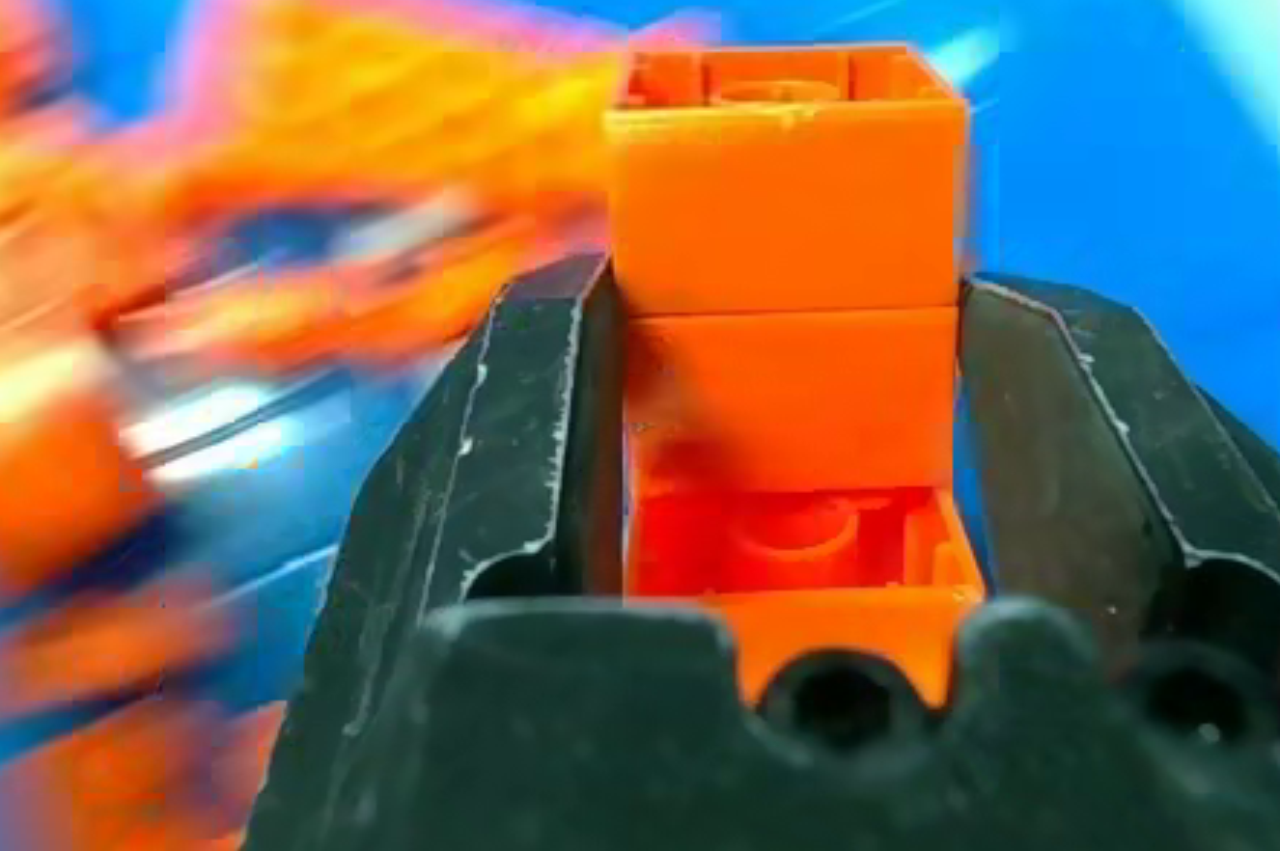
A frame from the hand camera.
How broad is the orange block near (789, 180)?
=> Roughly 3.2 cm
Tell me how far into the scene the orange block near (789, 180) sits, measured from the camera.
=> Roughly 10.3 cm
